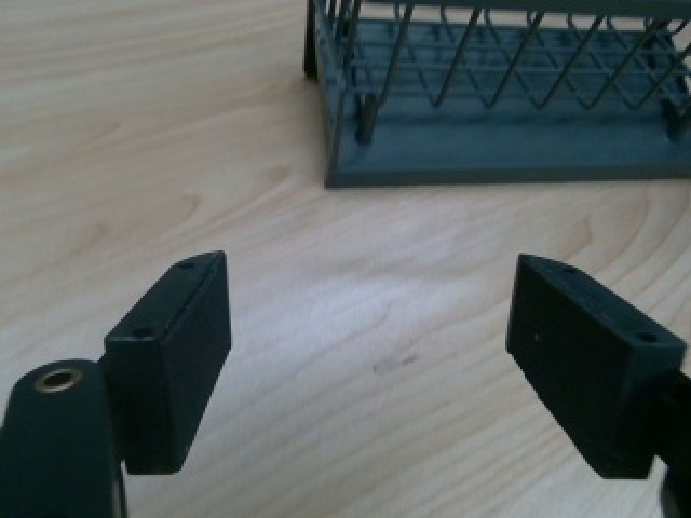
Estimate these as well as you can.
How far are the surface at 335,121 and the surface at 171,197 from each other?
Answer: 8.6 centimeters
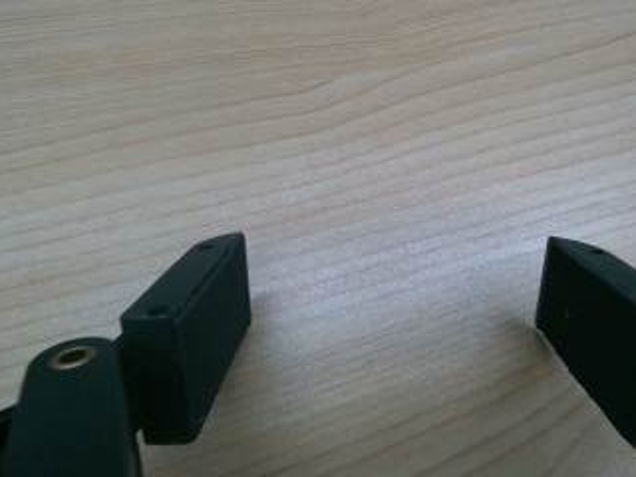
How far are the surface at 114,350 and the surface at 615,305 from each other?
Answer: 7.9 centimeters
